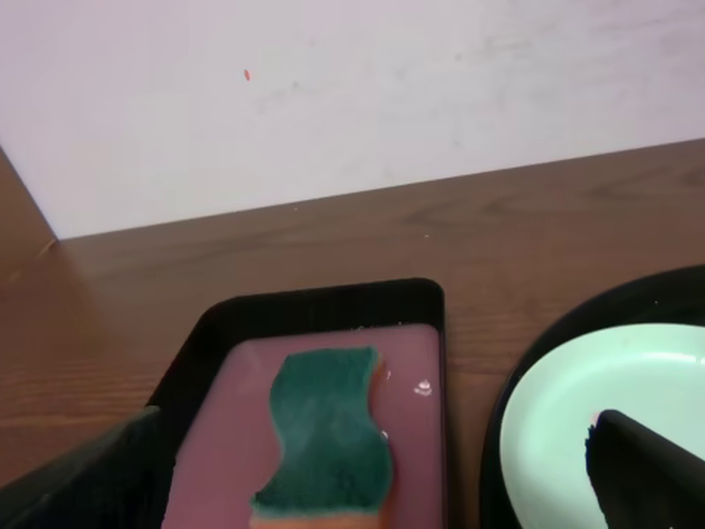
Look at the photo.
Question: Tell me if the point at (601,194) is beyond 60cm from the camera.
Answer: no

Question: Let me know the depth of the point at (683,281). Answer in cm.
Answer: ~32cm

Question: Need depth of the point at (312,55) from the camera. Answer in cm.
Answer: ~53cm

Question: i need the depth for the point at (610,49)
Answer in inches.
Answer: ~20in

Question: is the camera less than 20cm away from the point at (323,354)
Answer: no

